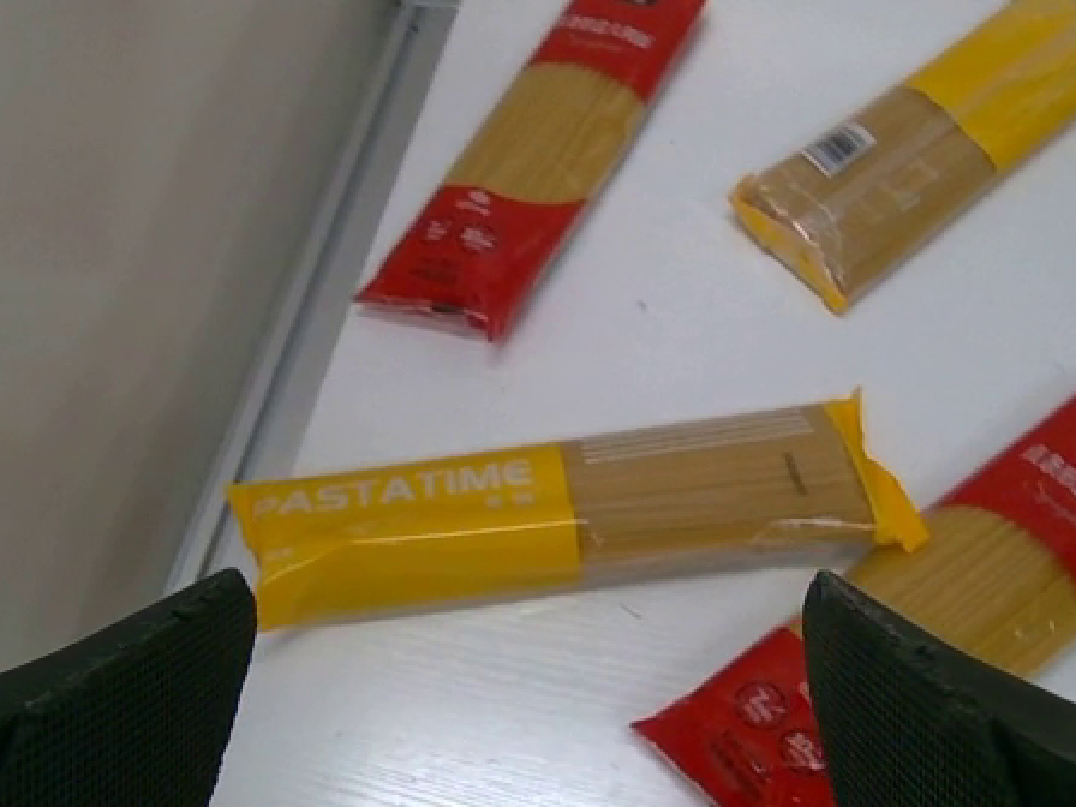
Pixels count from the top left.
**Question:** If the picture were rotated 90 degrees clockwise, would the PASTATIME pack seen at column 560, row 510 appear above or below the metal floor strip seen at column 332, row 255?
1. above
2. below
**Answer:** 2

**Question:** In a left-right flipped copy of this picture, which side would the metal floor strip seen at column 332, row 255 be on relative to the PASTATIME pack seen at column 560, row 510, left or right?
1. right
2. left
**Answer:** 1

